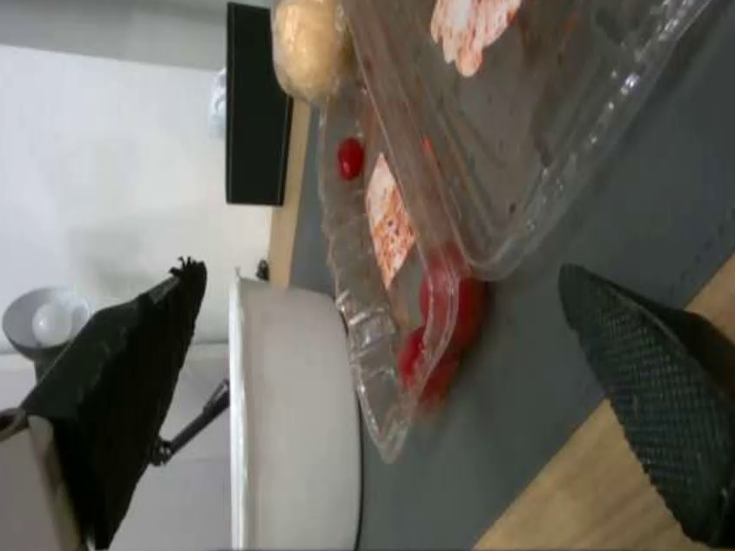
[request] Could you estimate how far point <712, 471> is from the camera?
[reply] 7.4 cm
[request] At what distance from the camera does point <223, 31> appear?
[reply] 79.8 cm
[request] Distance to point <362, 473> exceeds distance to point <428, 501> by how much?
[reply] 9.8 cm
